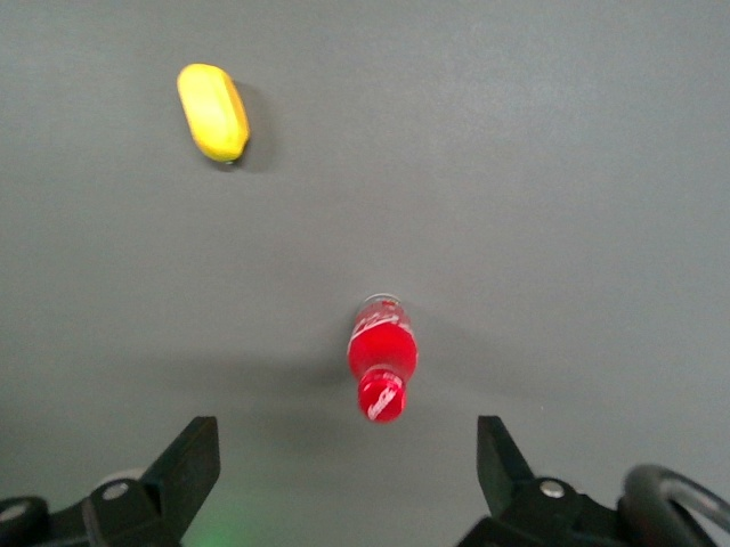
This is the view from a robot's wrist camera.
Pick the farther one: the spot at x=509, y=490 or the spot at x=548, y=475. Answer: The spot at x=548, y=475.
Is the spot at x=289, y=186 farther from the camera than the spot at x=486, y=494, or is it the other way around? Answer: The spot at x=289, y=186.
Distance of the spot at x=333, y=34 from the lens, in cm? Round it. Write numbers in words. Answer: Thirty-nine centimetres.
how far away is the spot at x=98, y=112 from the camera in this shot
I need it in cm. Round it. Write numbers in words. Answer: Forty centimetres.
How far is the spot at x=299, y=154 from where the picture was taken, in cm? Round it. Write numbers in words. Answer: Forty-one centimetres.
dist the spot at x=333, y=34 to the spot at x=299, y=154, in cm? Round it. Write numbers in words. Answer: Eleven centimetres.
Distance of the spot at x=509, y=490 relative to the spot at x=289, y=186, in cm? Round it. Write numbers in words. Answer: Thirty-five centimetres.
